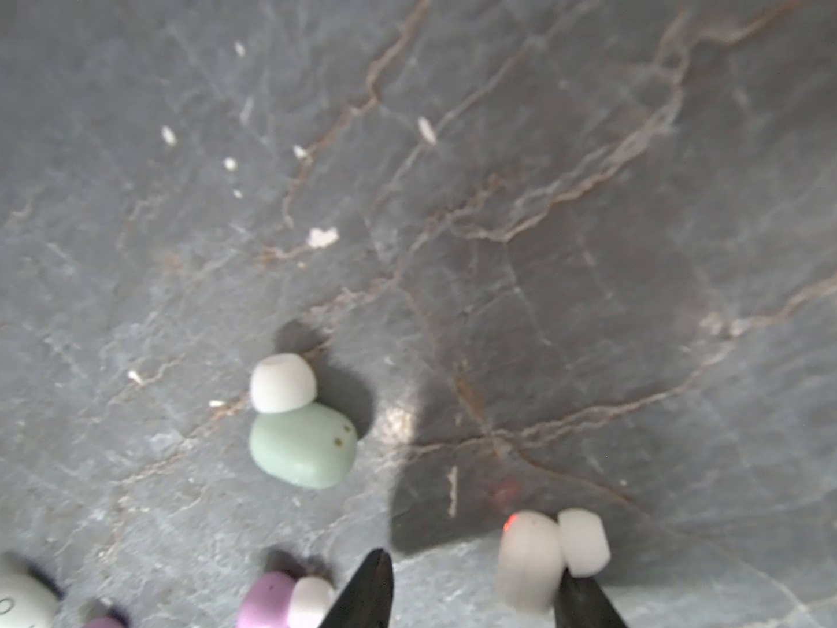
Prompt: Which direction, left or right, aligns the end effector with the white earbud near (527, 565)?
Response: right

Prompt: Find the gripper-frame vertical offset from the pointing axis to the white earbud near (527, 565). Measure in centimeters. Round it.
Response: up 1 cm

